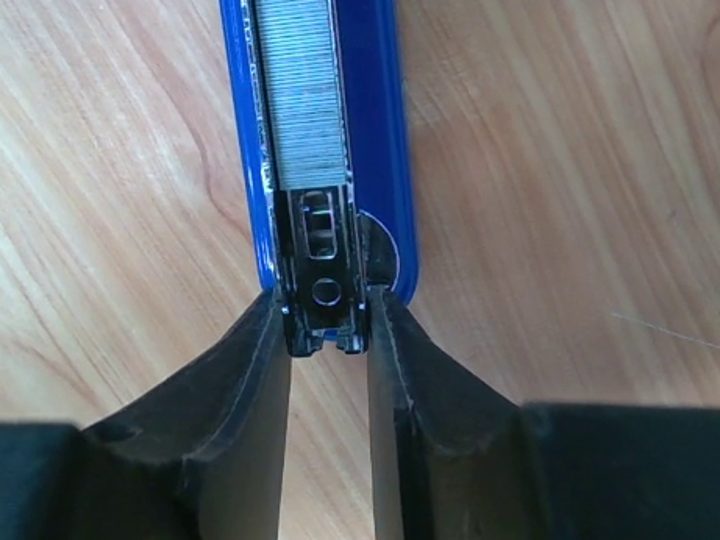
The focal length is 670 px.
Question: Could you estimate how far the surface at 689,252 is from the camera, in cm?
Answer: 15.5 cm.

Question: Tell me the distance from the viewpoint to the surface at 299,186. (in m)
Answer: 0.123 m.

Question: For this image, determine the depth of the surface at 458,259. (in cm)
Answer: 15.8 cm.

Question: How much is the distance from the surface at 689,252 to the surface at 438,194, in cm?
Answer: 5.9 cm.

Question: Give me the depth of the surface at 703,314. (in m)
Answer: 0.162 m.

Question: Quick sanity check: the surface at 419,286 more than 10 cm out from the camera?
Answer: Yes.

